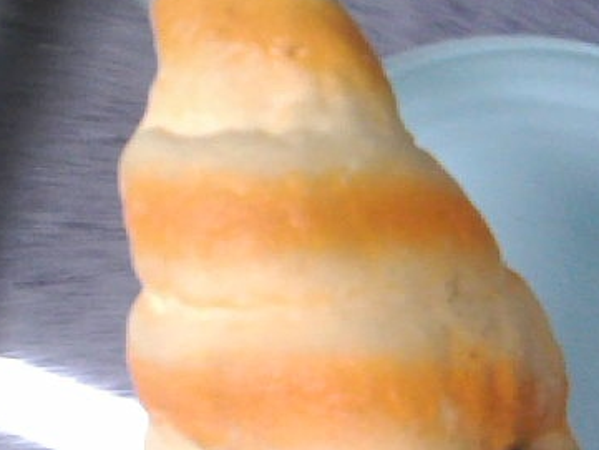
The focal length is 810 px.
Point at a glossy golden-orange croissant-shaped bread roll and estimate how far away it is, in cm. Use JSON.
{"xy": [339, 346], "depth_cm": 10.2}
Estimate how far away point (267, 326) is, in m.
0.104
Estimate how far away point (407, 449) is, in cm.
10.0
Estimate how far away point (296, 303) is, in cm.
10.4
